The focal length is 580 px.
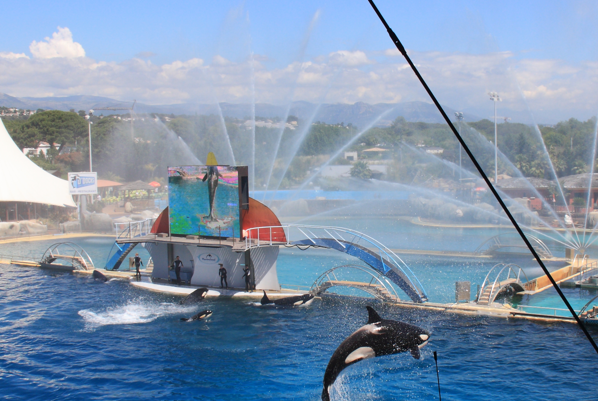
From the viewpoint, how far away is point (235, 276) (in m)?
30.2

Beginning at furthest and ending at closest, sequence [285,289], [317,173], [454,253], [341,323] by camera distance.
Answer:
[317,173]
[454,253]
[285,289]
[341,323]

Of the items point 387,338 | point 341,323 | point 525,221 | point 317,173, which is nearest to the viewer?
point 387,338

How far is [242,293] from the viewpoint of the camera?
95.9 ft

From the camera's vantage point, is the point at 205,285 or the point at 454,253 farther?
the point at 454,253

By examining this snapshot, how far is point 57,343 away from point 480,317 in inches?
687

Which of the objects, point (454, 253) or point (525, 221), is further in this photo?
point (525, 221)

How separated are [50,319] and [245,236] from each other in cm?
982

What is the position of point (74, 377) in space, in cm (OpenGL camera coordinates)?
(-744, -587, -1910)

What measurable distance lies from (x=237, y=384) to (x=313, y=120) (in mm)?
21247

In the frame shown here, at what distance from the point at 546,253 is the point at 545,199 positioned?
99.6 feet

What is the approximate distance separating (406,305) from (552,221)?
125ft

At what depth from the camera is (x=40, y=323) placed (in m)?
26.1

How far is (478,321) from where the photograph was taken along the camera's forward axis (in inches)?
946

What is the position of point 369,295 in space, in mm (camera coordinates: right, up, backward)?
(3451, -4675, -28423)

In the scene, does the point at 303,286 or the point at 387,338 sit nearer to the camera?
the point at 387,338

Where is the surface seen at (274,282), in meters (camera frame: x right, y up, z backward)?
(-1.26, -4.29, -30.16)

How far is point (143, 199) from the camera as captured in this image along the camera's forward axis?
73.6 m

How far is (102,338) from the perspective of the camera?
23.4 meters

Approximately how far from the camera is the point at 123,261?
38.1 m

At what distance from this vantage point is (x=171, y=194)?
31.0 metres

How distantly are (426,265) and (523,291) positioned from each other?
10.3 m

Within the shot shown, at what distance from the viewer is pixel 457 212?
227ft
